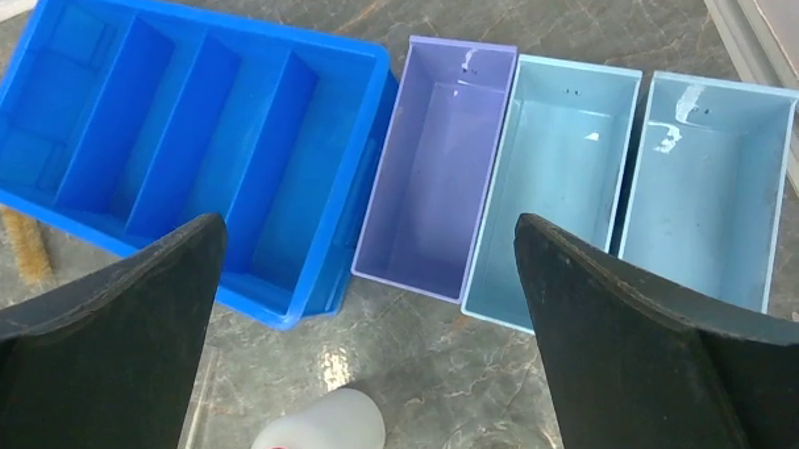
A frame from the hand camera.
Would moving the gripper left take it toward the blue bin at pixel (142,115)?
(a) Yes (b) No
(a) Yes
Which lateral side of the fingertips, as seen in the photo, is the white squeeze bottle on?
(a) left (b) right
(a) left
Image-space vertical direction needed to move the blue bin at pixel (142,115) onto the white squeeze bottle: up or down?
(a) up (b) down
(b) down
Destination is the blue bin at pixel (142,115). Moving the white squeeze bottle there: closer to the camera or farther from the camera?
(a) farther (b) closer
(a) farther
